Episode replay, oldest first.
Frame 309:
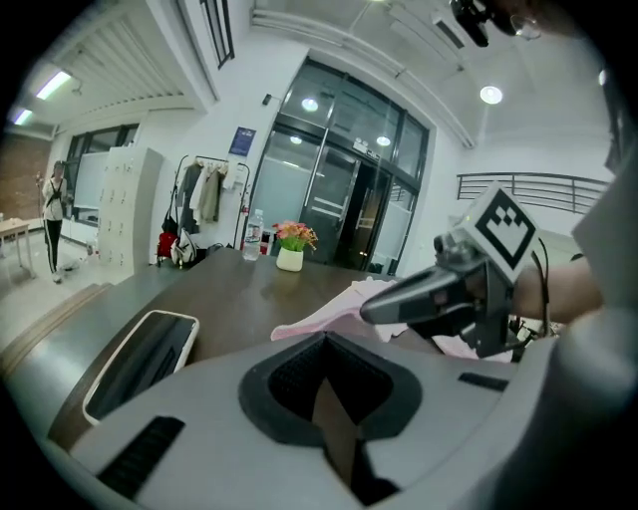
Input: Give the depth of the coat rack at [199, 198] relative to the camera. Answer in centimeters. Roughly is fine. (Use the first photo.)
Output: 141 centimetres
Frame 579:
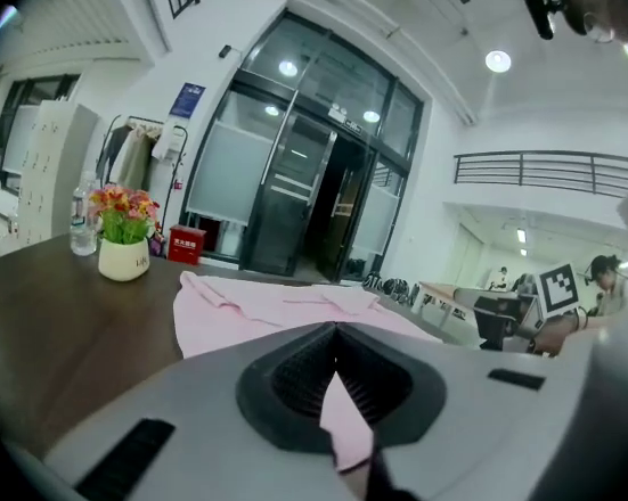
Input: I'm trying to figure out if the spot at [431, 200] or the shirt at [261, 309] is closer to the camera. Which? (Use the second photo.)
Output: The shirt at [261, 309]
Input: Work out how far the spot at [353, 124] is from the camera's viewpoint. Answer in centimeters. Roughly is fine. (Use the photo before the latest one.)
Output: 245 centimetres
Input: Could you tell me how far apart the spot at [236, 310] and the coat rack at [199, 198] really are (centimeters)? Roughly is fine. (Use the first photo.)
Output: 188 centimetres
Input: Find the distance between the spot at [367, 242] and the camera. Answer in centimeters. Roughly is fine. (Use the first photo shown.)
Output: 325 centimetres
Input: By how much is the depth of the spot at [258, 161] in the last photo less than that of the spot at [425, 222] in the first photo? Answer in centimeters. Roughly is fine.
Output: 100 centimetres
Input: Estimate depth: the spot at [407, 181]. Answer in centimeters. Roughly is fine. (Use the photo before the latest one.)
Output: 299 centimetres
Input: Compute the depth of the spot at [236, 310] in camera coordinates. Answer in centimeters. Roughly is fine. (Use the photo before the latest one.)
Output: 26 centimetres
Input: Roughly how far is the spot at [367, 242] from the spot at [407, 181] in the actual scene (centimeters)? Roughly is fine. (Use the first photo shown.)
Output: 173 centimetres
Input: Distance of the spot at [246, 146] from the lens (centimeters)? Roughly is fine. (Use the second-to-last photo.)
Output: 179 centimetres
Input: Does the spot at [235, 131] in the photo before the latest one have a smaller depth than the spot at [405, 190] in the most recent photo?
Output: Yep
